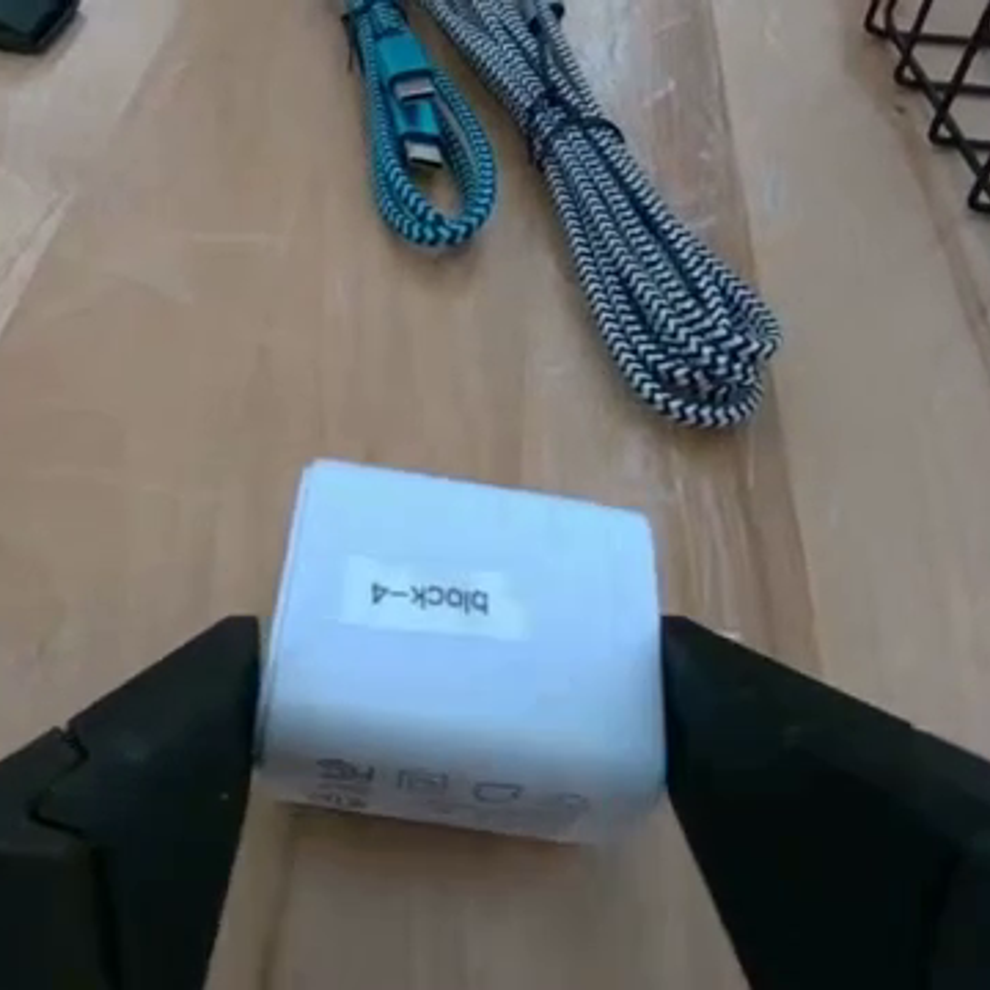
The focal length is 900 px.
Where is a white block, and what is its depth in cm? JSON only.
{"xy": [460, 653], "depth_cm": 9.8}
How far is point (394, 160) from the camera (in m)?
0.18
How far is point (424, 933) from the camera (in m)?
0.11
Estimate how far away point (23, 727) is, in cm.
11.8
